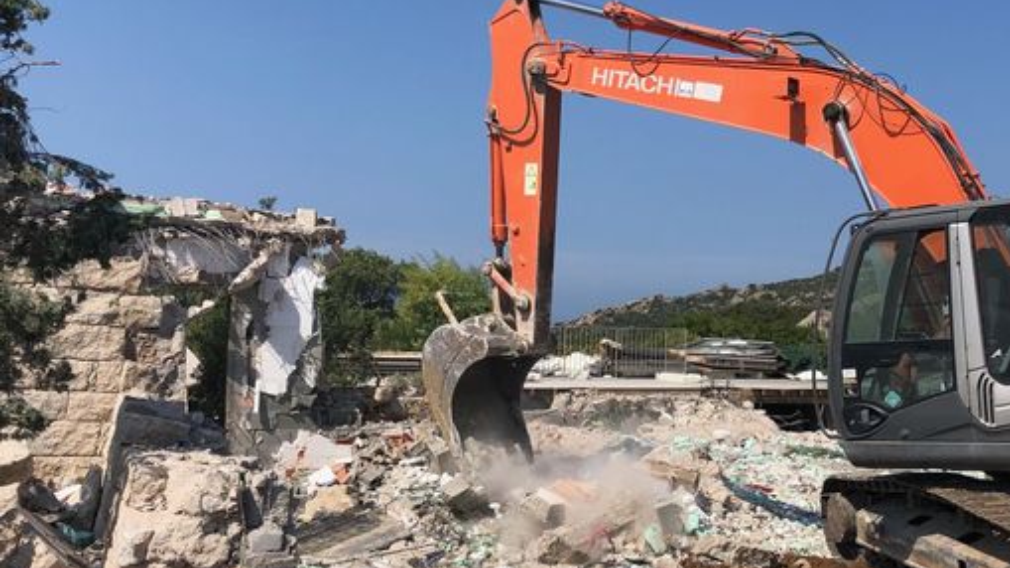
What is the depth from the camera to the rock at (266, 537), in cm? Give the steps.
Edge pixels: (247, 539), (285, 539)
Physical size across the view: about 16.9 cm
Size in the image = 285 - 247 = 38 px
Focal length: about 1090 px
Distance = focal length * physical size / size in the image = 1090 * 16.9 / 38 = 484.8 cm
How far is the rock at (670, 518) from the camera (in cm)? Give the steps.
Edge pixels: (670, 501), (670, 536)
Physical size across the view: about 27.1 cm
Size in the image = 536 - 501 = 35 px
Distance = focal length * physical size / size in the image = 1090 * 27.1 / 35 = 844.0 cm
